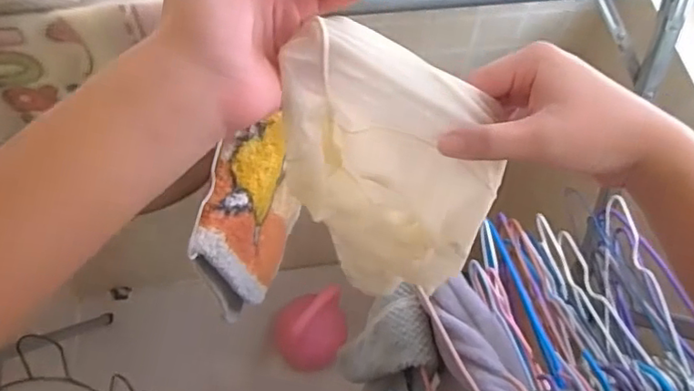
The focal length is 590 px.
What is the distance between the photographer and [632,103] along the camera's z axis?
339 millimetres

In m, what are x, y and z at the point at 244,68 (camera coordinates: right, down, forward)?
(-0.051, -0.064, 0.295)

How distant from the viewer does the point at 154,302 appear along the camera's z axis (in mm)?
1705

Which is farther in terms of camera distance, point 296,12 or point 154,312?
point 154,312

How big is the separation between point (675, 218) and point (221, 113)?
0.270 meters

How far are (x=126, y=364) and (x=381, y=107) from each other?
158.9cm

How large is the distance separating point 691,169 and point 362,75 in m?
0.191

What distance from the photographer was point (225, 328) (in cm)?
181.7

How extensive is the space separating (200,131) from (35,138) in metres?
0.077

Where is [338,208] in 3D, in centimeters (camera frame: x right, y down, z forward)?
(-0.6, 0.9, 42.6)

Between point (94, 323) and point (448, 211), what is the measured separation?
4.775ft

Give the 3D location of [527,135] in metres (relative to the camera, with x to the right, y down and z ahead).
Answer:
(0.105, -0.035, 0.344)

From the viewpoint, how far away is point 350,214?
0.438 m

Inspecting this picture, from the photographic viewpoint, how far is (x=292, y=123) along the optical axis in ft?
1.105

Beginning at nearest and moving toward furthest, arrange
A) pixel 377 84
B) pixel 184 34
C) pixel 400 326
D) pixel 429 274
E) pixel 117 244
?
pixel 184 34 → pixel 377 84 → pixel 429 274 → pixel 400 326 → pixel 117 244

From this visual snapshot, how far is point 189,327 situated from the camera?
1.770 meters

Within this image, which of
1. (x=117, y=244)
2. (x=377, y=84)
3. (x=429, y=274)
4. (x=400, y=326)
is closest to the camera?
(x=377, y=84)

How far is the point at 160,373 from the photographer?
5.725 ft

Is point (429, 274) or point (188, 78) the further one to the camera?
point (429, 274)

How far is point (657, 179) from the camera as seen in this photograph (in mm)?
348

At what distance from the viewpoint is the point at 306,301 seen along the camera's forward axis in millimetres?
1515

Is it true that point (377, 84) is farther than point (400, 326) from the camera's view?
No

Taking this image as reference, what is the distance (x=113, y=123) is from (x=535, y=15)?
2.615 feet
